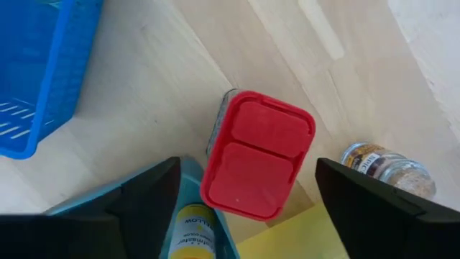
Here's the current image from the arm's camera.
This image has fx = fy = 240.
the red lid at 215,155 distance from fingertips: 2 cm
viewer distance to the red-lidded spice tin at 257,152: 12 cm
